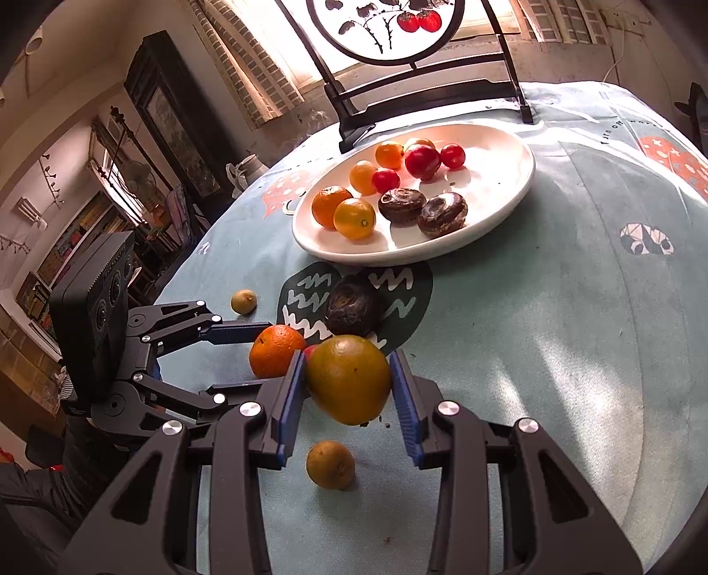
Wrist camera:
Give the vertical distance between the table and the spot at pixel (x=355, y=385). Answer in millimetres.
Around 52mm.
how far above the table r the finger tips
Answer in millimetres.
Around 37mm.
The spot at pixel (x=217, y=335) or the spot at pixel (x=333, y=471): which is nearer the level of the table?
The spot at pixel (x=333, y=471).
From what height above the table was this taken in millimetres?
Around 144mm.
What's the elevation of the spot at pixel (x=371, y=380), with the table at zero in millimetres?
Around 49mm.
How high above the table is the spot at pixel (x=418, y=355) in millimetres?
Around 0mm.
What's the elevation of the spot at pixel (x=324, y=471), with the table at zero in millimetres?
Around 20mm.
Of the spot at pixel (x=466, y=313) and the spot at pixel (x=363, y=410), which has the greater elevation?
The spot at pixel (x=363, y=410).
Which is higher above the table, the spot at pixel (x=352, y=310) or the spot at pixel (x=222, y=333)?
The spot at pixel (x=222, y=333).
